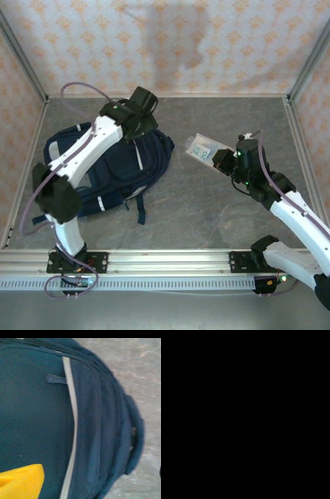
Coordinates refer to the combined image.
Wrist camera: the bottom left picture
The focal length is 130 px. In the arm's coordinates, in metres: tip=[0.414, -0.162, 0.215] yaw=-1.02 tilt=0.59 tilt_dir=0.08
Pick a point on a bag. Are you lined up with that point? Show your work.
Bag: pixel (34, 412)
Going straight down, the gripper lands at: (82, 447)
Error right in the picture ≈ -0.063 m
Error up in the picture ≈ 0.050 m
Picture right, in the arm's axes = (cos(yaw), sin(yaw)) = (cos(-1.02), sin(-1.02)) = (0.523, -0.852)
Picture up, in the arm's axes = (-sin(yaw), cos(yaw)) = (0.852, 0.523)
Move = error right * picture right + error up * picture up = -0.063 * (0.523, -0.852) + 0.050 * (0.852, 0.523) = (0.010, 0.080) m
New position = tip + move = (0.414, -0.162) + (0.010, 0.080) = (0.424, -0.082) m
Length of the move = sqrt(0.010^2 + 0.080^2) = 0.081 m
Lined up (within 0.02 m)? 0.081 >= 0.02, so no
